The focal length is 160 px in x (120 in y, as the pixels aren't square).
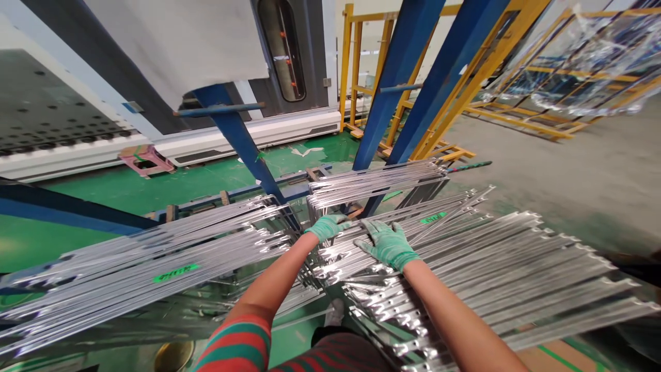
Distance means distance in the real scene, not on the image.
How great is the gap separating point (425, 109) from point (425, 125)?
0.228 feet

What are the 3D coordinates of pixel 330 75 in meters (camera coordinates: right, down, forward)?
(0.057, -1.632, 1.818)

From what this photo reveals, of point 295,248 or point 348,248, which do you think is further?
point 348,248

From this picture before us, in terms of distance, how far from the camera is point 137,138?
1759 millimetres

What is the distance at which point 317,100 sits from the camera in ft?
6.644

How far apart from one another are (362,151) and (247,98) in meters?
1.564

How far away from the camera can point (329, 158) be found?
2.165 m

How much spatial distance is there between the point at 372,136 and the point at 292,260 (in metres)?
0.547

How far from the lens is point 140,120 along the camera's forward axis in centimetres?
146.9

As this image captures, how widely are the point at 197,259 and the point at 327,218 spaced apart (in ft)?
1.227

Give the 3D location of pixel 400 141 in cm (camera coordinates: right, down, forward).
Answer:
(28.9, -22.8, 62.6)

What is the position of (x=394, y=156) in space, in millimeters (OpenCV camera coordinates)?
(290, -168, 686)

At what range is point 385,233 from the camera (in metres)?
0.417

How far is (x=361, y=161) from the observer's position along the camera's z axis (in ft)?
2.324

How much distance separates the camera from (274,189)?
23.63 inches

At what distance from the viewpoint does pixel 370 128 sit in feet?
1.823

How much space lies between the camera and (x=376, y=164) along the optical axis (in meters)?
1.824

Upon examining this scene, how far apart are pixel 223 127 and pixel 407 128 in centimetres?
56.3

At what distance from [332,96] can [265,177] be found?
206.1cm
